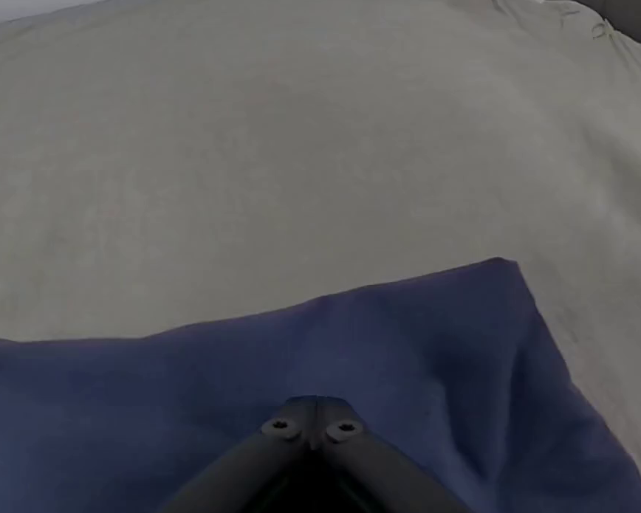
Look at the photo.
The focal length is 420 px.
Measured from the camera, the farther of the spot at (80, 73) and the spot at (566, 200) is the spot at (80, 73).
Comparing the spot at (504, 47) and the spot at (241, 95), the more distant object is the spot at (504, 47).
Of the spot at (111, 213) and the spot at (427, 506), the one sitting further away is the spot at (111, 213).
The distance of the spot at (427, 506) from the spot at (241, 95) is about 33.4 centimetres.
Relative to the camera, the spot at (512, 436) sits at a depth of 14.5 centimetres.
